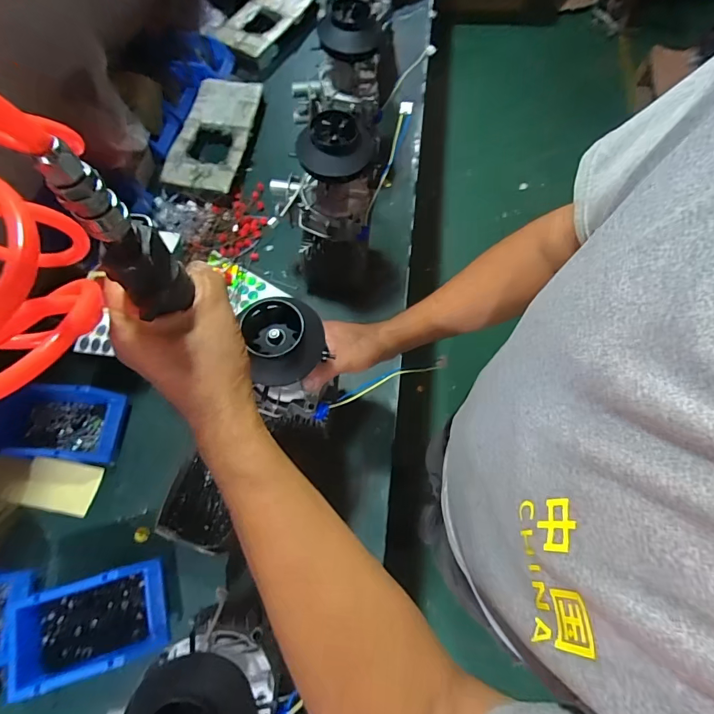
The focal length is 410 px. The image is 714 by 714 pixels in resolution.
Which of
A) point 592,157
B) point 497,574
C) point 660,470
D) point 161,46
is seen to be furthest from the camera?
point 161,46

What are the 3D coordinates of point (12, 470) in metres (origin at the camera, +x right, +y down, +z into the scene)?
(-0.571, 0.189, 0.674)

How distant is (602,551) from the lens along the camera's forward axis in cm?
17.7

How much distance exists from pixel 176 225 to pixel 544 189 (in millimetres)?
1750

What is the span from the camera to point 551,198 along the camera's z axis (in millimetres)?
1949

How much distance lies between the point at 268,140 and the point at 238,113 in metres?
0.096

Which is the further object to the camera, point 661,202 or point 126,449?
point 126,449

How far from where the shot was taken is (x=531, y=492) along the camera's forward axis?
23.3 cm

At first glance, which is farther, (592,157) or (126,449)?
(126,449)

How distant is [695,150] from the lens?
8.01 inches

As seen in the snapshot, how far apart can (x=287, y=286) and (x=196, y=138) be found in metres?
0.426

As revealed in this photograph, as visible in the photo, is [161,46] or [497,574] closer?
[497,574]

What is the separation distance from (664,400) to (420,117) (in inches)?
42.95

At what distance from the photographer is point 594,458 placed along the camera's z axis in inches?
7.69

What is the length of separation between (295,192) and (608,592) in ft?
2.104

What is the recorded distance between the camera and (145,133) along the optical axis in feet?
2.529

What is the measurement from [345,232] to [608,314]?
50.9 centimetres

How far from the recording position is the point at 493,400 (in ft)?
1.066

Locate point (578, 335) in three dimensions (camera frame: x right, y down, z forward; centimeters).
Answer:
(12.2, -1.2, 22.4)

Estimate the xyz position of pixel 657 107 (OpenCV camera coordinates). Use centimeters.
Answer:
(22.0, -18.3, 29.7)

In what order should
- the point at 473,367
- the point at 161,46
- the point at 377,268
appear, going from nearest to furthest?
the point at 377,268
the point at 161,46
the point at 473,367

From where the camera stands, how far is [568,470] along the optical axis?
0.688ft

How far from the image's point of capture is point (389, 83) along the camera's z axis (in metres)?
1.165
